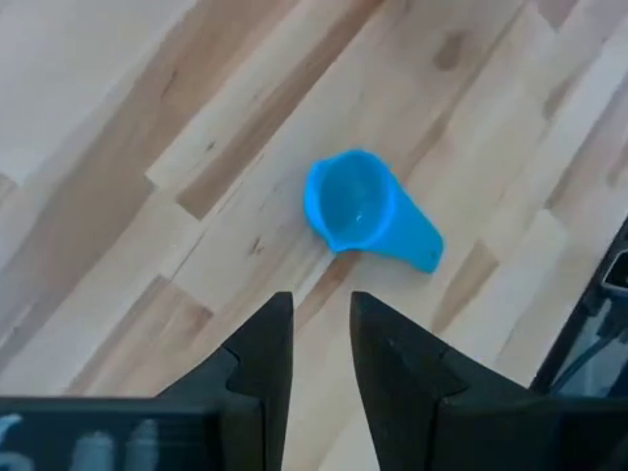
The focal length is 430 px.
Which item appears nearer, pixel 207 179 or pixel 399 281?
pixel 207 179

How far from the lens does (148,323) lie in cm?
25.2

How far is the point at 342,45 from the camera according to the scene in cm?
29.8

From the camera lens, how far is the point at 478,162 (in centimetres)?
35.3

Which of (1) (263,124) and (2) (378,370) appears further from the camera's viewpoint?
(1) (263,124)

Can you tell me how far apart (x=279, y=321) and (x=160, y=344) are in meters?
0.197

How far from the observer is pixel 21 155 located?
22.1 centimetres

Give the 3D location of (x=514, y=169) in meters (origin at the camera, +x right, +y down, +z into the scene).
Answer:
(0.170, -0.056, 0.369)

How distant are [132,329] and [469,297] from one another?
259 millimetres

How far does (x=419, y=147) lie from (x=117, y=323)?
24.5 centimetres

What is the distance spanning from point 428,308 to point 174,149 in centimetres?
22.2

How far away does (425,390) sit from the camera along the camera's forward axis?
64 millimetres

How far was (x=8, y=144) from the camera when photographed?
0.218 metres

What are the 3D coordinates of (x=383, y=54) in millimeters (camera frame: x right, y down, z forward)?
(51, -132, 313)

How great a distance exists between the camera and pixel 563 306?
40.0cm

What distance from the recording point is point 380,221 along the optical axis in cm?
28.5

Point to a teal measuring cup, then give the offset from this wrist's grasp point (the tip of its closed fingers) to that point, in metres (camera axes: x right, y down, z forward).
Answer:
[357, 215], offset (0.026, -0.034, 0.183)

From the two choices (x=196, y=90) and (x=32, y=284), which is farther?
(x=196, y=90)
